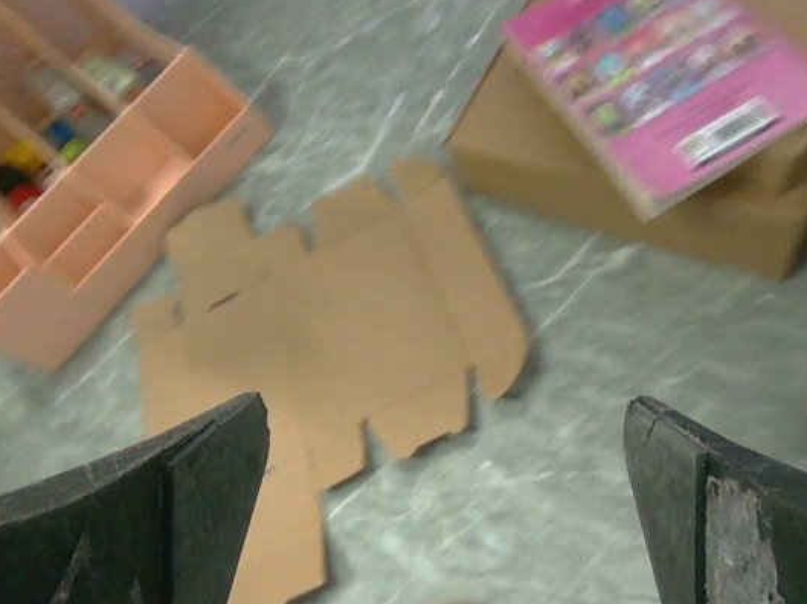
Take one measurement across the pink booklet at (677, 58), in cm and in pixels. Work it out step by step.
True size ≈ 13.4 cm
Edge pixels: (572, 124), (754, 12)
Size in the image = √((754 - 572)² + (124 - 12)²) = 214 px
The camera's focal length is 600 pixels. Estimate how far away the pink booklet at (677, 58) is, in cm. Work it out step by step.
Distance = focal length · true size / size in the image = 600 · 13.4 / 214 = 37.6 cm
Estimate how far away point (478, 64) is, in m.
0.576
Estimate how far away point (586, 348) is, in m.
0.424
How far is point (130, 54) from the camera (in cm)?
73.2
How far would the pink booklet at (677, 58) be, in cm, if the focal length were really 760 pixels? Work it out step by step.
Distance = focal length · true size / size in the image = 760 · 13.4 / 214 = 47.6 cm
